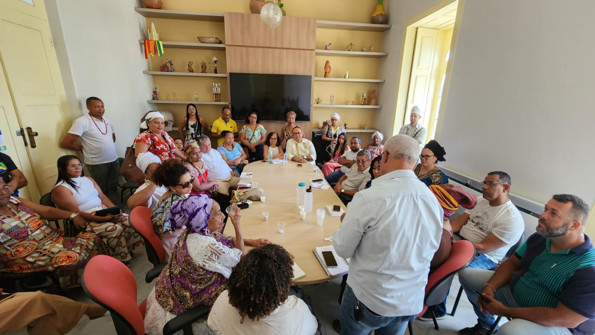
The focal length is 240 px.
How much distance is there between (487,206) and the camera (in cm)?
201

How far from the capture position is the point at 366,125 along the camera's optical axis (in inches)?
227

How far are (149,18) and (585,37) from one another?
6.26 metres

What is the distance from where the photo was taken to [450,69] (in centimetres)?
318

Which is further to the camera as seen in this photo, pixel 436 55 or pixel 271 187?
pixel 436 55

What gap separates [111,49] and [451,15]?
5204 mm

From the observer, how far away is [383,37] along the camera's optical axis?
527 cm

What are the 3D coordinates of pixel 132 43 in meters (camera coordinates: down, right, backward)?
(-2.22, -2.95, -4.22)

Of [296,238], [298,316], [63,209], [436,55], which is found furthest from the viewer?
[436,55]

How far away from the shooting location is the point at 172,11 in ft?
14.2

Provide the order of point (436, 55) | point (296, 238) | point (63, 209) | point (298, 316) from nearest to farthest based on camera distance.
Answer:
point (298, 316) < point (296, 238) < point (63, 209) < point (436, 55)

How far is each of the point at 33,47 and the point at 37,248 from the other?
213 cm

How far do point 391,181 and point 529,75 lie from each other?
2381 mm

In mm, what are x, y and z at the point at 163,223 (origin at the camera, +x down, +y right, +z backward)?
(375, -896, -1580)

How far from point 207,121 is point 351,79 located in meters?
3.33

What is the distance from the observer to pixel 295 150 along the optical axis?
13.4 ft

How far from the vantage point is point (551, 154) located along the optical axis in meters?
2.11

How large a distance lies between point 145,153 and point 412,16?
466cm

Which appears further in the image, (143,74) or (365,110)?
(365,110)

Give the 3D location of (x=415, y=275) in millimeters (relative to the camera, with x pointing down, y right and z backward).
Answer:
(515, 565, -1127)

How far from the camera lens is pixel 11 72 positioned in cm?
224

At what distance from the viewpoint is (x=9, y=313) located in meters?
1.33

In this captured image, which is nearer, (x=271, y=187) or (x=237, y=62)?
(x=271, y=187)
